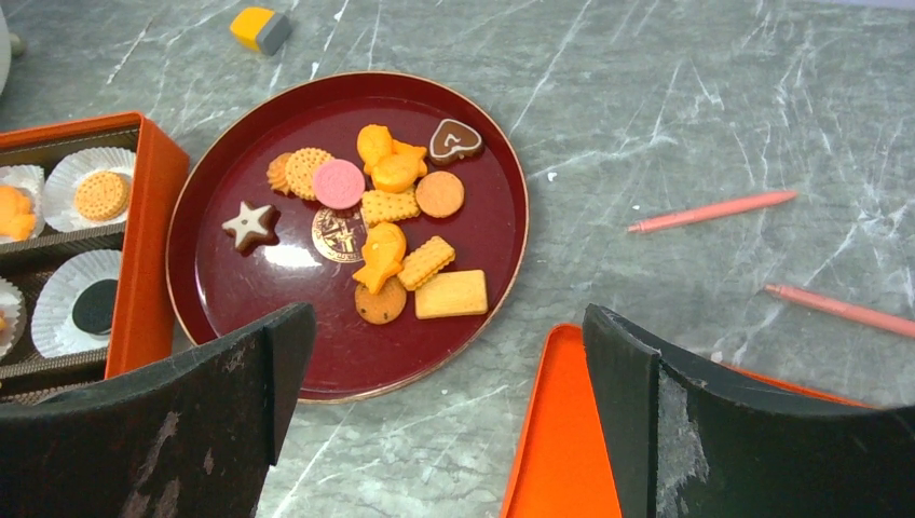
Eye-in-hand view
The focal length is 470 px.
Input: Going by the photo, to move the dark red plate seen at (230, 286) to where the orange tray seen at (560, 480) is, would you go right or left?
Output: right
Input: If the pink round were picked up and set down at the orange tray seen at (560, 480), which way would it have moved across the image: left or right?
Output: right
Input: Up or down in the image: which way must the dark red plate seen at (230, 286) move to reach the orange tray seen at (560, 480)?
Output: down
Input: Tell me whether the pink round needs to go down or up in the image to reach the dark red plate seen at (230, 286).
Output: down
